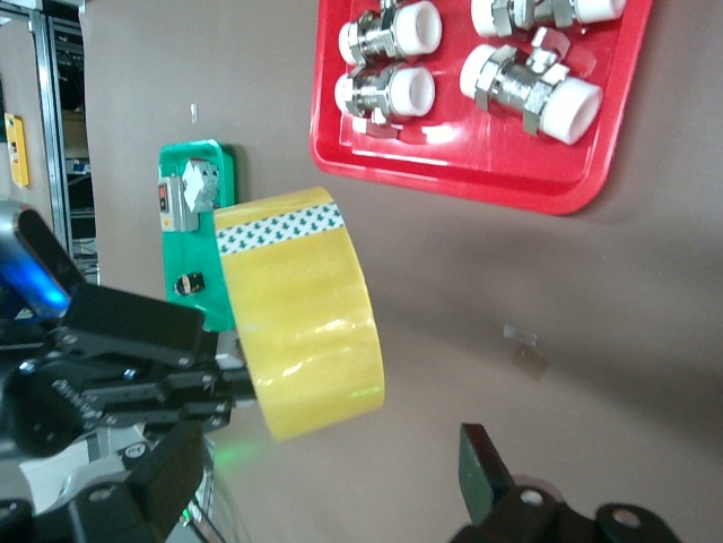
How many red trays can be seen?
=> One red tray.
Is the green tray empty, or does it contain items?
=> It contains items.
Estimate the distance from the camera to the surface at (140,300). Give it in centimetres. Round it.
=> 23 centimeters
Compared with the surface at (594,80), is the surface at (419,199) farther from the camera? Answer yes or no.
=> yes
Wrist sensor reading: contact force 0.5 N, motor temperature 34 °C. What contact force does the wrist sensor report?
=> The wrist sensor reports a contact force of 0.5 N.
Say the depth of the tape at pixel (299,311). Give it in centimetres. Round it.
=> 17 centimeters
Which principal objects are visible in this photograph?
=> The photograph shows a roll of yellow tape, a red tray of metal fittings with white caps, a green tray of small parts, and black robotic hardware.
